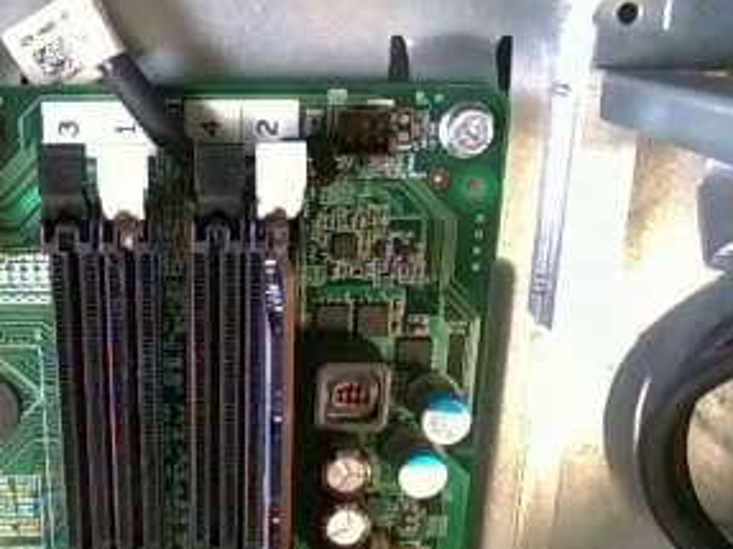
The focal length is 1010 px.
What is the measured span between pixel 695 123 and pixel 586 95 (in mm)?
34

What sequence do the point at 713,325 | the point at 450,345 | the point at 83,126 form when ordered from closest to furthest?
the point at 83,126 < the point at 450,345 < the point at 713,325

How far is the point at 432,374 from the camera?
0.163 metres

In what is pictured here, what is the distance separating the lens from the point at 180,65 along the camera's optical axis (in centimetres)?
15.2

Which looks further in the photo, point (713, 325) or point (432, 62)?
point (713, 325)

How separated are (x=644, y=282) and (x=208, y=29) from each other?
8.5 centimetres

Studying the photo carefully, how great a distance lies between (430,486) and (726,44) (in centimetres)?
7.9

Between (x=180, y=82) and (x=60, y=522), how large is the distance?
7.4 centimetres

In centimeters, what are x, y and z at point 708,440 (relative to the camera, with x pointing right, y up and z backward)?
(6.1, -3.1, -19.3)

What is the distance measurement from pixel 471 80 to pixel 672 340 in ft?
0.198

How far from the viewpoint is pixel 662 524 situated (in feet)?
0.613

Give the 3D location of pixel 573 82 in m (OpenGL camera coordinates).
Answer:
(0.030, 0.028, -0.161)

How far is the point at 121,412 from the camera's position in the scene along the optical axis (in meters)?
0.150

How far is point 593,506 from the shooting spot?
19.2 centimetres

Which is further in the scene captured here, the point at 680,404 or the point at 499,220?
the point at 680,404

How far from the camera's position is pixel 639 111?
0.142 m

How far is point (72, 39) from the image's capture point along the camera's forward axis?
0.474ft

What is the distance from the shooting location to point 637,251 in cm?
17.9

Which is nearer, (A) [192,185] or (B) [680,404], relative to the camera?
(A) [192,185]

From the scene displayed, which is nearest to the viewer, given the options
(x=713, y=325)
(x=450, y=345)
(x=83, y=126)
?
(x=83, y=126)

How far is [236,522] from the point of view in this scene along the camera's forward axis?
0.154 m

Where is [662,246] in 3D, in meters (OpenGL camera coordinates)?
(0.049, 0.004, -0.180)

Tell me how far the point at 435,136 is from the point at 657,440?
0.229 ft
